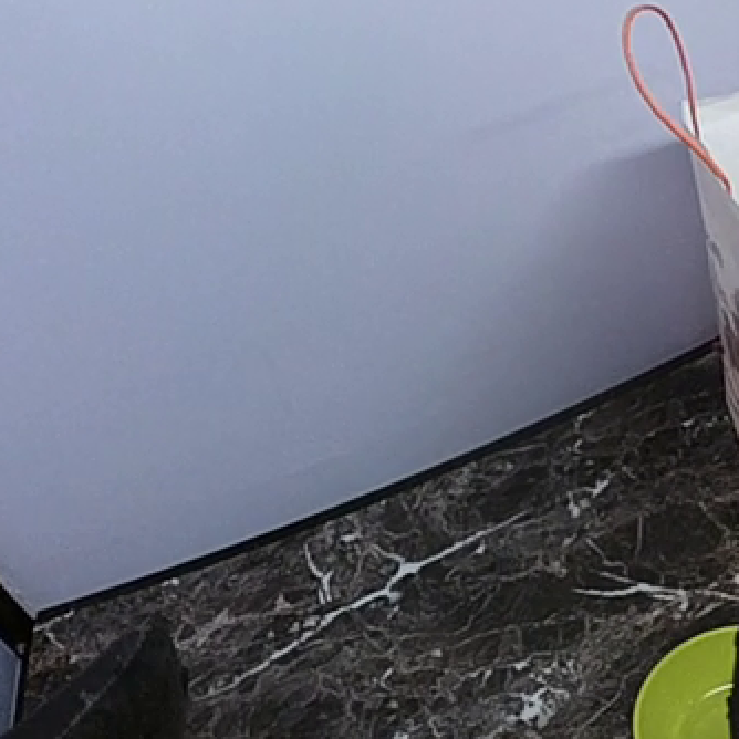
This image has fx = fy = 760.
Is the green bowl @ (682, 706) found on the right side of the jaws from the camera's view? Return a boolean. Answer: True
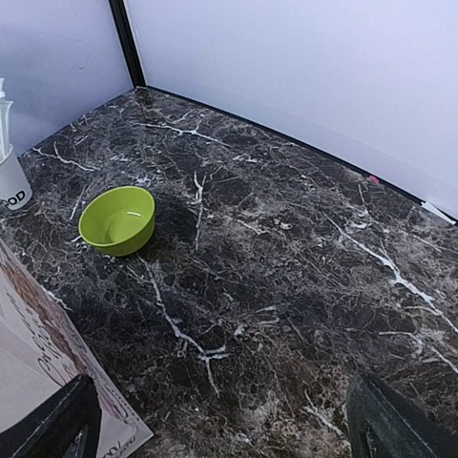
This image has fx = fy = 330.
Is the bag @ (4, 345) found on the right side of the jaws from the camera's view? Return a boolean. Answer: False
